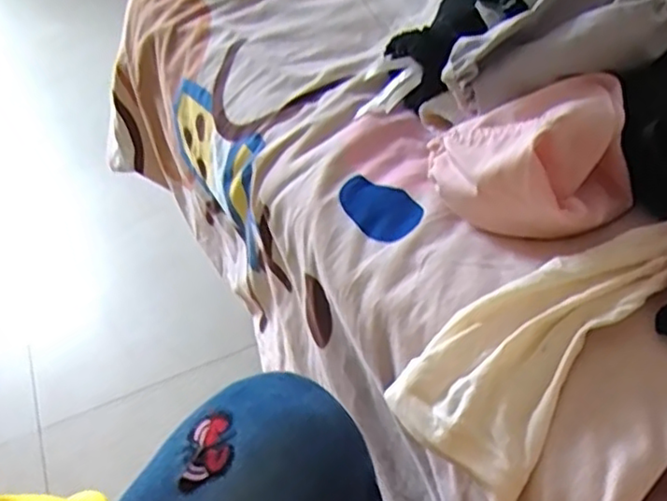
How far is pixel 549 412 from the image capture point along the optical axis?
0.977ft

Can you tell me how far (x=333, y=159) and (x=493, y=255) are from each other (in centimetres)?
14.2

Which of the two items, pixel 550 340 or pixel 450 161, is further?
pixel 450 161

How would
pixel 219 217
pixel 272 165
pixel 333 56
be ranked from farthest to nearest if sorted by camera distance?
pixel 219 217
pixel 333 56
pixel 272 165

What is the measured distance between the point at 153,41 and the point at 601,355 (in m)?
0.551

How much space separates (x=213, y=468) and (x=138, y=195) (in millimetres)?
954

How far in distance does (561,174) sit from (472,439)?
0.468ft

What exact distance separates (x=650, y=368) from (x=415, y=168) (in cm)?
19.4

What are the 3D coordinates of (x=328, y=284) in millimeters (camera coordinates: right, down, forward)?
(-3, 22, 421)

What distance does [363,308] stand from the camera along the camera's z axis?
387 millimetres

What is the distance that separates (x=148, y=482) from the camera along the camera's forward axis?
12.86 inches

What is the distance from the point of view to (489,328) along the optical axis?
12.76 inches

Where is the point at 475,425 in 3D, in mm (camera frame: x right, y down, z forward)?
(65, 80, 302)

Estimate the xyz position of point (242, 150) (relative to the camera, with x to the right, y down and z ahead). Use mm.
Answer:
(-72, -80, 527)

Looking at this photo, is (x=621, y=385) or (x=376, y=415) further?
(x=376, y=415)

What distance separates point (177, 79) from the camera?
2.095ft

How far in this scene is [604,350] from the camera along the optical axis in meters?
0.313

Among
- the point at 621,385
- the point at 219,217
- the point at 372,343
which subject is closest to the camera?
the point at 621,385

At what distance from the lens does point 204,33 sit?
63.2 cm

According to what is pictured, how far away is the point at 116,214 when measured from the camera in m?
1.227

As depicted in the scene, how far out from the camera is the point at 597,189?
1.180ft

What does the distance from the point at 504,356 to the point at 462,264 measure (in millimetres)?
69

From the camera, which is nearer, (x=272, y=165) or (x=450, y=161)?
(x=450, y=161)
